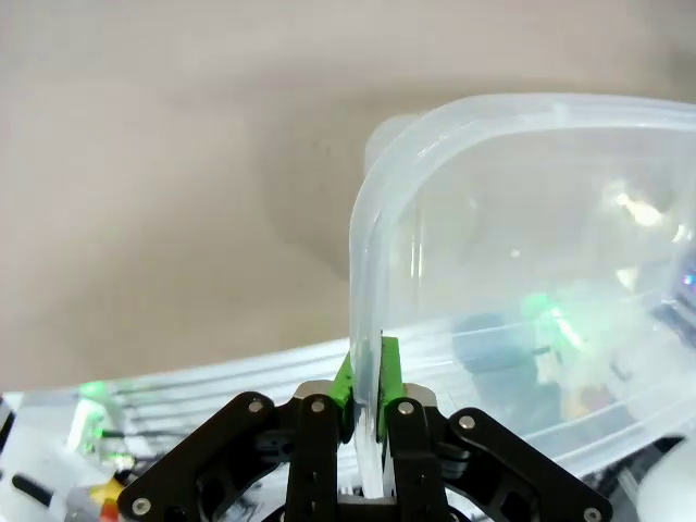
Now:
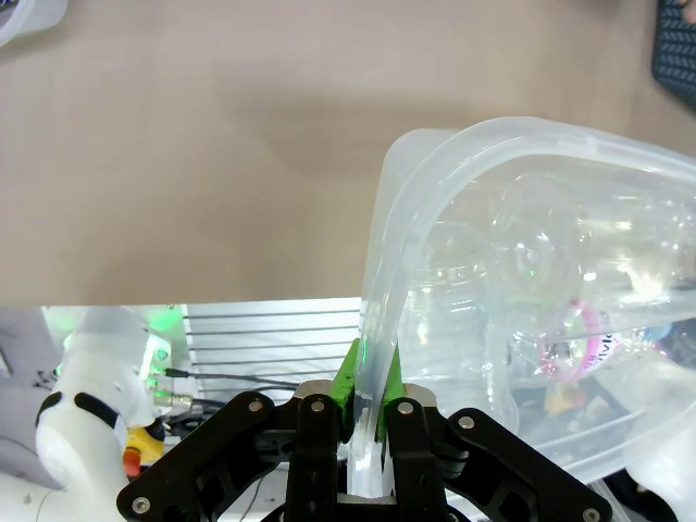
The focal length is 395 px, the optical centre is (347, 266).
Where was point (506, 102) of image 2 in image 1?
[320, 48]
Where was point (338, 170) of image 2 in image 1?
[109, 226]
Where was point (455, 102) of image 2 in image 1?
[228, 80]
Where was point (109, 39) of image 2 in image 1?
out of view
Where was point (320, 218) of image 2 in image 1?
[116, 286]
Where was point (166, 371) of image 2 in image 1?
[104, 434]
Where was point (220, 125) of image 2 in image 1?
out of view
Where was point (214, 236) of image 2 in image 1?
[35, 324]
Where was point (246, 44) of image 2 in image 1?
out of view
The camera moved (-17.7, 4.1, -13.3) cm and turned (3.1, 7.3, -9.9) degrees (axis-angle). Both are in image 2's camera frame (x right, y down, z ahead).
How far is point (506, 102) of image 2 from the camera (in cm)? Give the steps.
In image 1: (320, 48)
Lens distortion: too large to triangulate
Depth by eye ≈ 34.5 cm
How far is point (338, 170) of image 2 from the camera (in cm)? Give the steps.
In image 1: (109, 226)
Lens distortion: too large to triangulate
Depth by eye ≈ 34.8 cm
